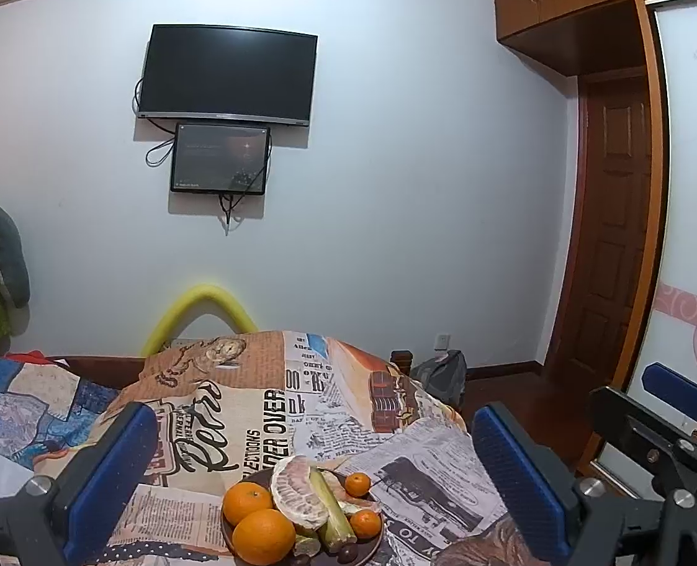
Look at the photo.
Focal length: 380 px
(1) Camera-to-smaller screen near <220, 157> range, in feet? Digits only.
Solution: 4.7
(2) Camera-to-dark television near <226, 74> range, in feet? Digits only.
Solution: 4.4
(3) Camera-to-green stalk near <330, 508> range, in feet? Digits only.
Solution: 1.3
(4) Camera-to-dark plate near <366, 555> range, in feet? Digits only.
Solution: 1.1
(5) Camera-to-large orange near <264, 536> range, in feet? Digits only.
Solution: 1.0
(6) Camera-to-spot at <82, 331> range, in feet? Digits only.
Solution: 4.7
(7) If you measured straight from the large orange near <264, 536> to the green stalk near <330, 508> with a ruler, what would you get, in feet? Digits only.
Solution: 0.3
